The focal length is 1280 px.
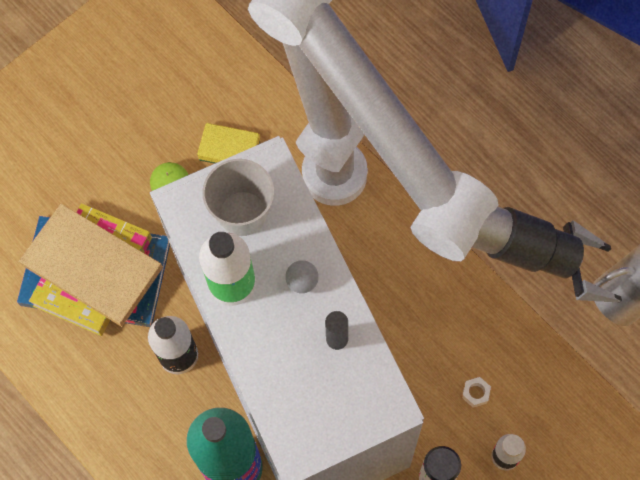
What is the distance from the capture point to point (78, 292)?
1.96m

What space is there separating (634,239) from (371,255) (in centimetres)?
86.5

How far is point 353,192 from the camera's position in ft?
6.72

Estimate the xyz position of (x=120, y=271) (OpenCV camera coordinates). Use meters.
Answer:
(-0.306, 0.048, 1.969)

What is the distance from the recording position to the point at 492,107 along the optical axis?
279.6 cm

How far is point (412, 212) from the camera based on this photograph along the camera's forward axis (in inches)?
81.47

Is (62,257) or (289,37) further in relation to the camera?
(62,257)

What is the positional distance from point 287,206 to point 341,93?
7.24 inches

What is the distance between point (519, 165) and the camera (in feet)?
9.02

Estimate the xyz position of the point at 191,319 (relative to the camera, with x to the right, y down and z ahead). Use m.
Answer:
(-0.202, 0.125, 2.017)

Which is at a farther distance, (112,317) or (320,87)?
(112,317)

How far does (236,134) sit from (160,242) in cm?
21.8

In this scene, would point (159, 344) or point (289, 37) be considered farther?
point (159, 344)

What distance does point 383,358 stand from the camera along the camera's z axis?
1639 mm

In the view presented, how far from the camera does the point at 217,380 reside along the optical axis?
6.510 ft

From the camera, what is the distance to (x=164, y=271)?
204.4cm

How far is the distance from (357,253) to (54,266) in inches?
18.66
